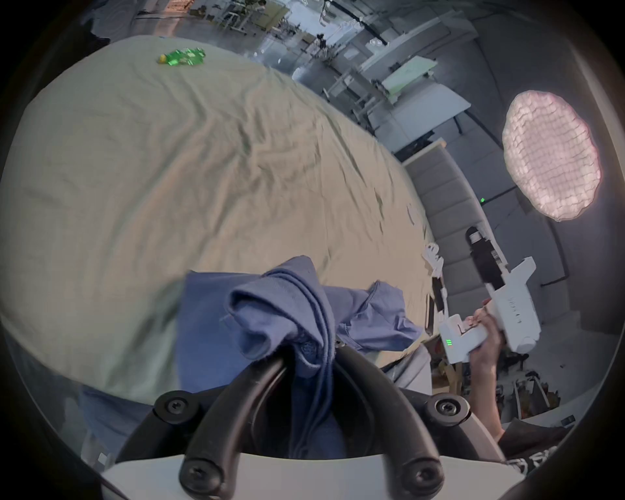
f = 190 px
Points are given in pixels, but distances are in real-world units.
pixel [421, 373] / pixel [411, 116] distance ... 140.6 inches.
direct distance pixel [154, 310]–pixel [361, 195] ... 21.7 inches.
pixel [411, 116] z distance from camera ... 91.8 inches.
